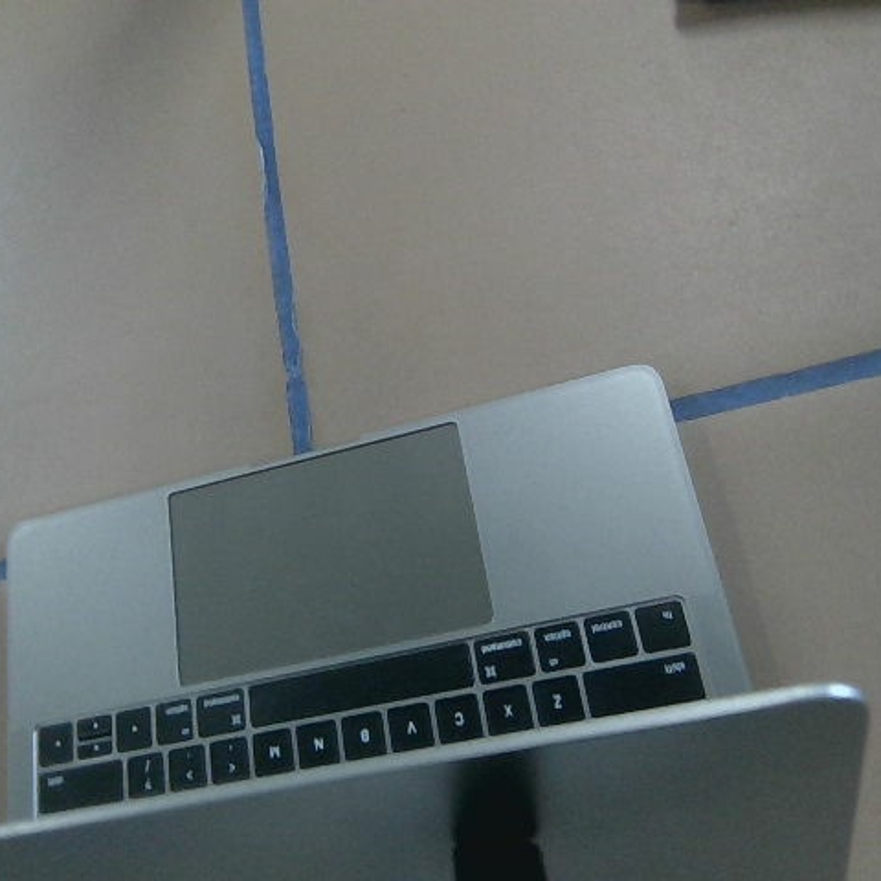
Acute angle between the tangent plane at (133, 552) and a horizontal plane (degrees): 0°
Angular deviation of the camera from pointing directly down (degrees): 23°
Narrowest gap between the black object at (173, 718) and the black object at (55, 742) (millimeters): 41 mm
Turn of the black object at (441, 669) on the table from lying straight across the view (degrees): 10°
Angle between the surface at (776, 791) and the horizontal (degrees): 60°
